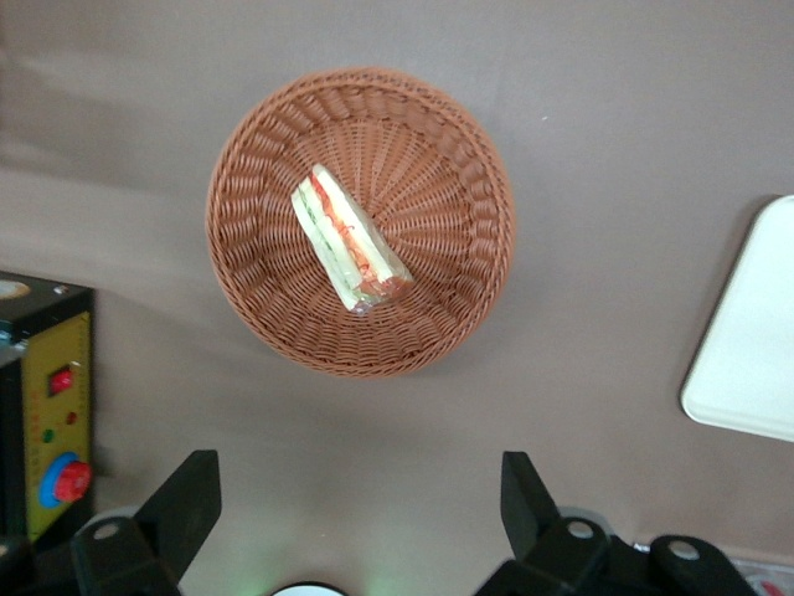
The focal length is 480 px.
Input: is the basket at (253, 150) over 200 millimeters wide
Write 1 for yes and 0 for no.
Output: 1
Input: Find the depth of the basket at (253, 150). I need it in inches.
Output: 18
